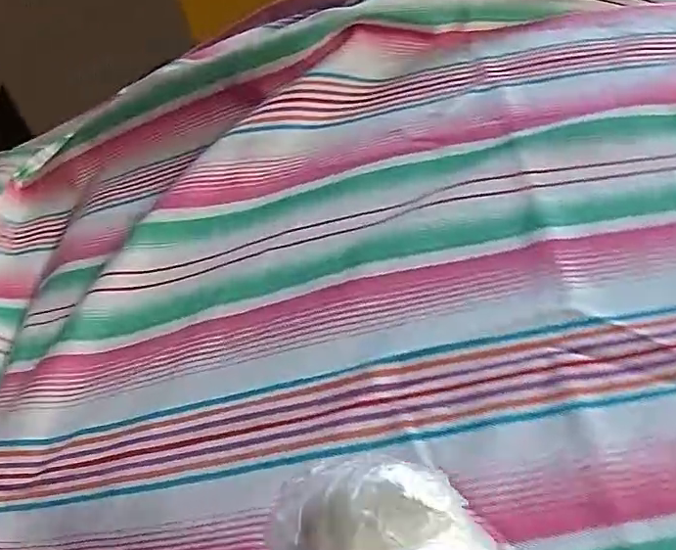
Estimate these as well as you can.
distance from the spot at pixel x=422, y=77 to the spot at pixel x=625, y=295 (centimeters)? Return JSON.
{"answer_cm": 17.3}

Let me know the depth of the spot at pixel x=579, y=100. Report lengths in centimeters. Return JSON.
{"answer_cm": 26.4}

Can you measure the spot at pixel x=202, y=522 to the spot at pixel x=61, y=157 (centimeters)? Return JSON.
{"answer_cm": 29.7}

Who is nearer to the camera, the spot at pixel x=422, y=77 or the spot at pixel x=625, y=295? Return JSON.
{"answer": "spot at pixel x=625, y=295"}

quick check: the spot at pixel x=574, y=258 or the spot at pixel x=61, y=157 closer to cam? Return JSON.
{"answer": "spot at pixel x=574, y=258"}

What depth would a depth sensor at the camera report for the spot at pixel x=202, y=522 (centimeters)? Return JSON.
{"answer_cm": 18.9}

